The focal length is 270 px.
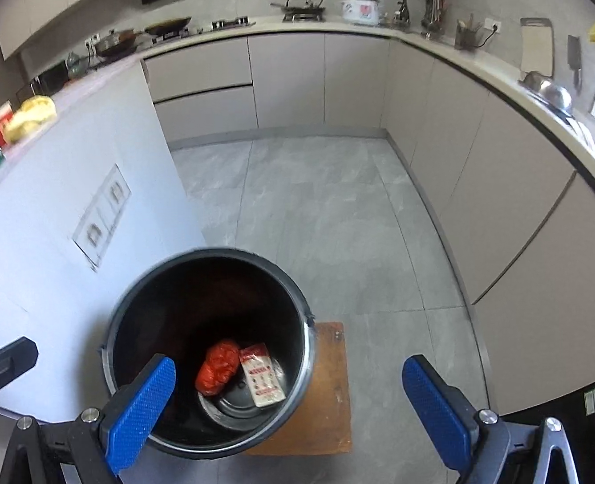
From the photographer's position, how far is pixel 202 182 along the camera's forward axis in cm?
153.1

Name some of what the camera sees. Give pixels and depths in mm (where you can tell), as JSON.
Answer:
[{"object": "red plastic bag", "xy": [218, 368]}, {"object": "black bin", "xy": [307, 327], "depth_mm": 260}, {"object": "brown wooden board", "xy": [329, 416], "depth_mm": 395}, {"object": "red-and-cream carton", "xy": [263, 376]}]

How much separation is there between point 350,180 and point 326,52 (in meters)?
0.82

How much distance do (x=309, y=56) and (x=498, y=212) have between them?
1.33m

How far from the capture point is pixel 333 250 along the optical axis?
1.19m

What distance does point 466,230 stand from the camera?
3.112ft

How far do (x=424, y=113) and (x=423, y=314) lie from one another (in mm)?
976

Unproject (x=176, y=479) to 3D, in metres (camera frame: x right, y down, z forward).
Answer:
(-0.409, 0.784, 0.582)

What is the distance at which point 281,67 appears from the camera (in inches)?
56.23

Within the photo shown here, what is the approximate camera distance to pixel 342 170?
1.56 metres

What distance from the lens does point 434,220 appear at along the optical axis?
1235 mm

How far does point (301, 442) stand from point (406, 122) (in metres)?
1.59

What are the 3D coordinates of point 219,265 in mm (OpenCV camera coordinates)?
(-99, 29, 335)

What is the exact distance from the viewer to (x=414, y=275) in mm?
1097

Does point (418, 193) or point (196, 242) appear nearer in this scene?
point (196, 242)

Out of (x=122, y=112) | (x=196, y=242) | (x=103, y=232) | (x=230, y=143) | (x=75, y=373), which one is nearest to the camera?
(x=75, y=373)

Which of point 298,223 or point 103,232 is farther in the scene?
point 298,223

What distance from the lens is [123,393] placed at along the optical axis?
0.07 m
